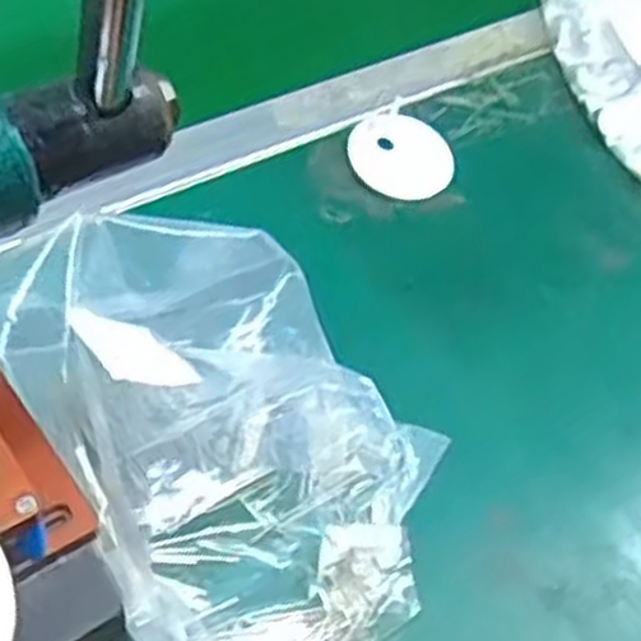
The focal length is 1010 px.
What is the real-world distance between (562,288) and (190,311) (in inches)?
8.70

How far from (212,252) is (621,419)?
227mm

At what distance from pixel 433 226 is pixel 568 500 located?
0.600 feet

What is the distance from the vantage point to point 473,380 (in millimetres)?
512

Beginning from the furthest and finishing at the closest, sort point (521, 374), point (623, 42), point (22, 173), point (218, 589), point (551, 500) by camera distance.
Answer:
1. point (623, 42)
2. point (521, 374)
3. point (551, 500)
4. point (218, 589)
5. point (22, 173)

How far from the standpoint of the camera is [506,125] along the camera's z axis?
0.645 m

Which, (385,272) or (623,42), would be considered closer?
(385,272)

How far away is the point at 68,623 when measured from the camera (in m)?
0.358

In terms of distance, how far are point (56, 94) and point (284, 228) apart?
0.303 m

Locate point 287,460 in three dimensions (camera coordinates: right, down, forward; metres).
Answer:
(-0.015, 0.065, 0.463)

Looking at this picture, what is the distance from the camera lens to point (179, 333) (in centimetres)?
49.6

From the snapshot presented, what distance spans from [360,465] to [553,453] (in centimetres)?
10.2

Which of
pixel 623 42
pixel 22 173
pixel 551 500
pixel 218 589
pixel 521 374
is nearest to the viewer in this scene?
pixel 22 173

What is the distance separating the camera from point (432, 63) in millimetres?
667

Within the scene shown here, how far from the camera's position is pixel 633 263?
0.600 metres

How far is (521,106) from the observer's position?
65.7 centimetres

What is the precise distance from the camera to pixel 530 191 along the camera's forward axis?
0.619 m

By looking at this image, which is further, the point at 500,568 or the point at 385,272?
the point at 385,272

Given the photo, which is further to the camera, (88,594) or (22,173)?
(88,594)

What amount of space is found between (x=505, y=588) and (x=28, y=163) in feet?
0.957

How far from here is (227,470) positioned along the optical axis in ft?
1.503

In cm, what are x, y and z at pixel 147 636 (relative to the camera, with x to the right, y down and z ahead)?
(-6.7, 12.2, 38.4)

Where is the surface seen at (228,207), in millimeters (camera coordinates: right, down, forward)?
(-50, -62, 552)
